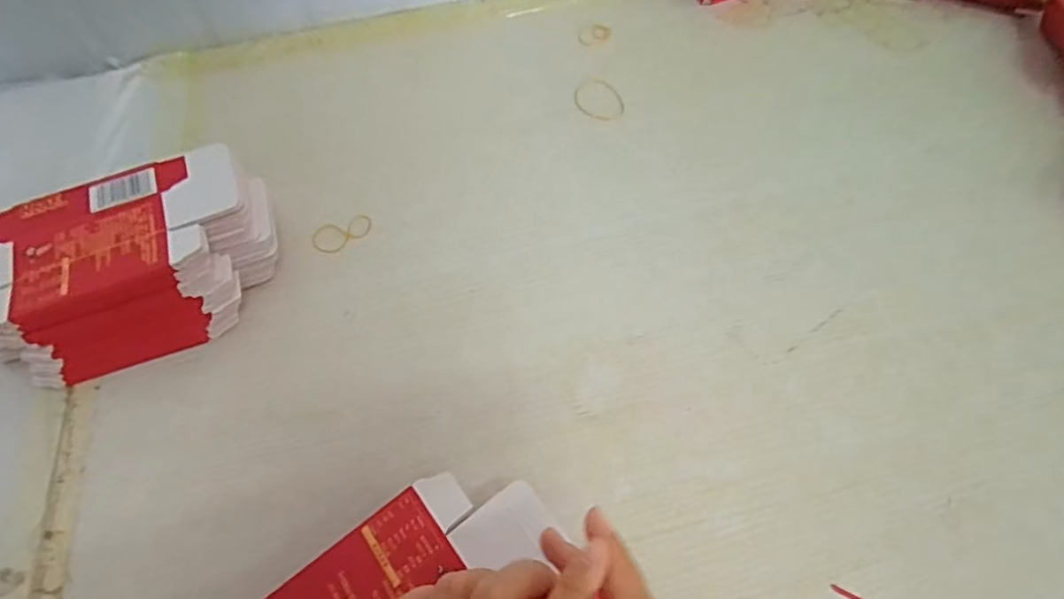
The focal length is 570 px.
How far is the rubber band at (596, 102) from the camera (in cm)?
53.8
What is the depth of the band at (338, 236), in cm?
46.9
